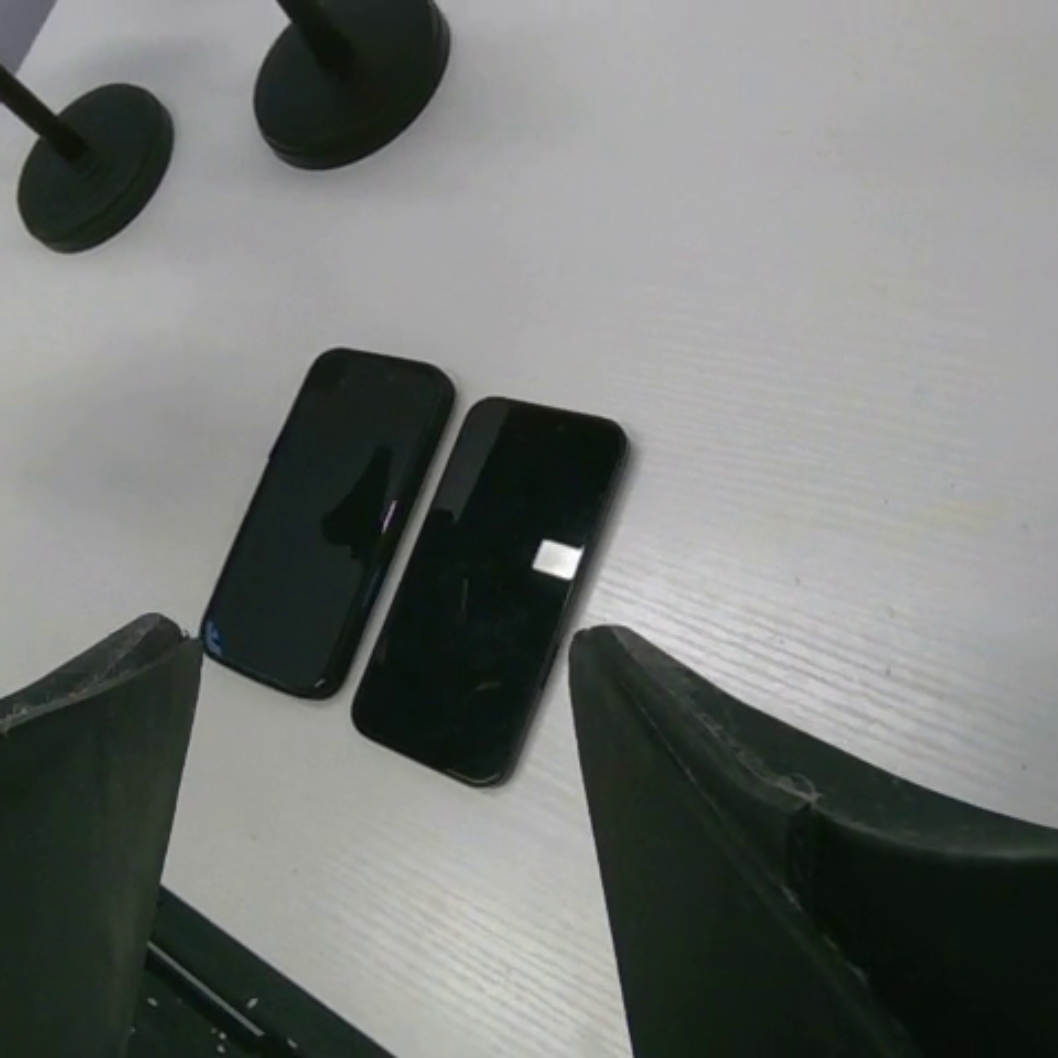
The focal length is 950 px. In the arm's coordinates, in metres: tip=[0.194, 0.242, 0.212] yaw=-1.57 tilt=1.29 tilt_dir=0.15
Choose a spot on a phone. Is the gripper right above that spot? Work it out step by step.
Phone: at (463, 649)
Spot straight below the gripper: (670, 784)
Offset right in the image ≈ -0.072 m
Offset up in the image ≈ 0.054 m
Image right, in the arm's axes = (cos(yaw), sin(yaw)) = (cos(-1.57), sin(-1.57)) = (0.001, -1.000)
Image up, in the arm's axes = (-sin(yaw), cos(yaw)) = (1.000, 0.001)
Move = offset right · image right + offset up · image up = -0.072 · (0.001, -1.000) + 0.054 · (1.000, 0.001) = (0.054, 0.072) m
Goal = tip + move = (0.194, 0.242) + (0.054, 0.072) = (0.248, 0.314) m
Distance to move = √(0.054² + 0.072²) = 0.090 m
Lined up (within 0.02 m)? 0.090 ≥ 0.02, so no
